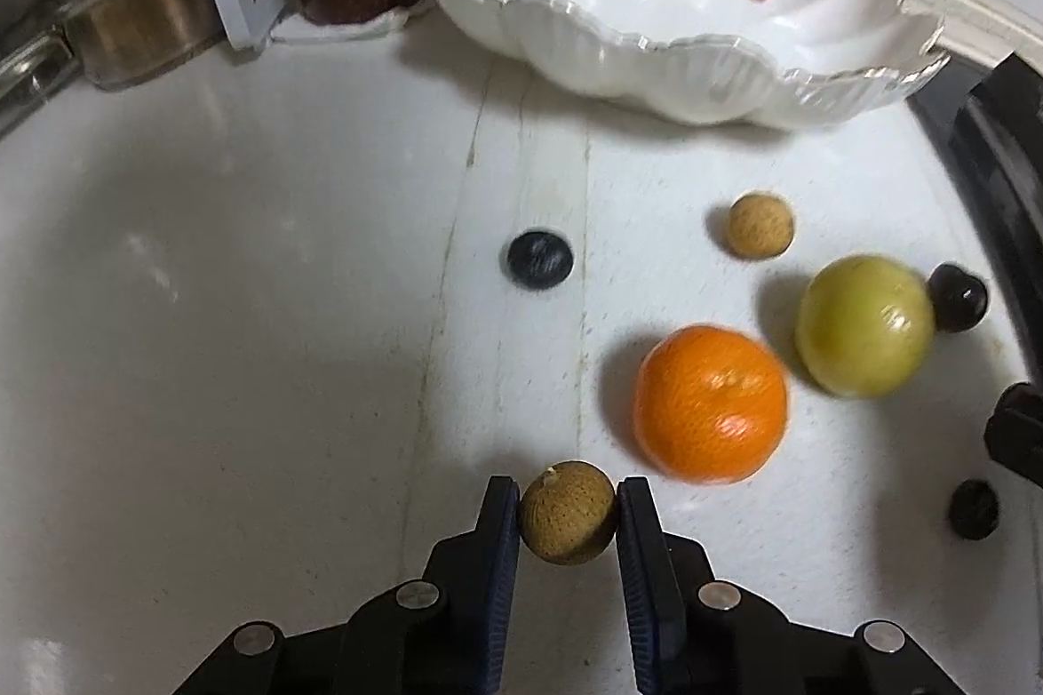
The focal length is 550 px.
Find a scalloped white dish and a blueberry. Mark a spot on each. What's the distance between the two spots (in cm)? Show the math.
Scalloped white dish: pixel (605, 49), depth: about 16.8 cm
Blueberry: pixel (540, 258), depth: about 17.9 cm
Offset across the image: about 7.7 cm
Depth offset = 17.9 - 16.8 = 1.1 cm
Total distance = sqrt(offset across the image^2 + depth offset^2) = sqrt(7.7^2 + 1.1^2) = 7.8 cm
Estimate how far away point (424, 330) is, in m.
0.18
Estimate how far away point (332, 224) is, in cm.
19.7
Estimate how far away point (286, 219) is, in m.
0.20
